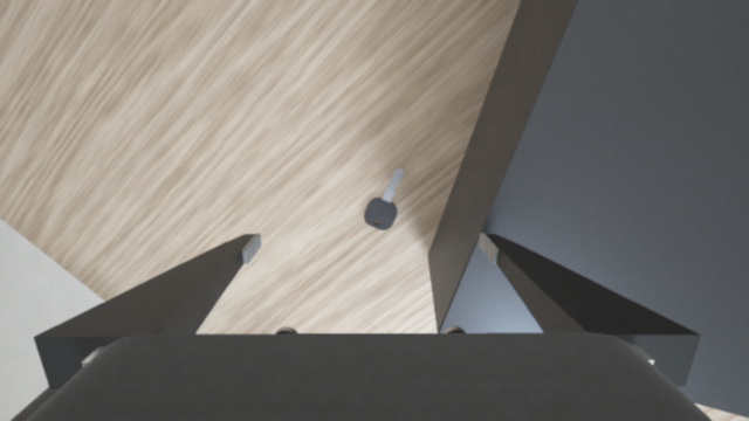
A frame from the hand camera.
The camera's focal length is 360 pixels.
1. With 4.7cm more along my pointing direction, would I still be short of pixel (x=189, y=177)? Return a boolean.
True
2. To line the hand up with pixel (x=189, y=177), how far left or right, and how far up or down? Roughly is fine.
Just 13cm to the left and 1cm up.
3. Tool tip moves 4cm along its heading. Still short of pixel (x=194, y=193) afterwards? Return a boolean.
True
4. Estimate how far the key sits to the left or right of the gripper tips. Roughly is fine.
Probably 1cm to the right.
